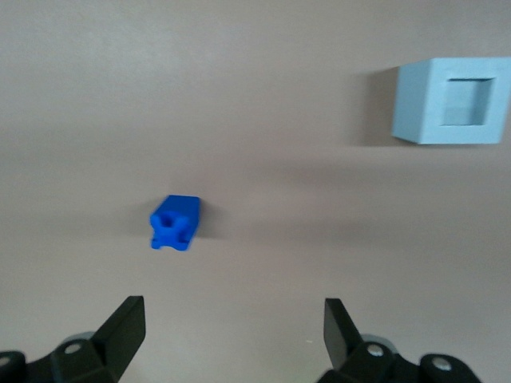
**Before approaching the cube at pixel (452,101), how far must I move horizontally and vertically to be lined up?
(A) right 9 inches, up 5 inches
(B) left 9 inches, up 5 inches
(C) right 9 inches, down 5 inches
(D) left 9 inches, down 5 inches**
A

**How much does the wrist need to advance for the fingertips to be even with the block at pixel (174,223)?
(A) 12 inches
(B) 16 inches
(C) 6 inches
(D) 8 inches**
D

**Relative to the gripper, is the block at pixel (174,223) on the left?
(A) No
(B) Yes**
B

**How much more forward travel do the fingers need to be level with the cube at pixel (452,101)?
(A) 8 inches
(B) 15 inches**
A

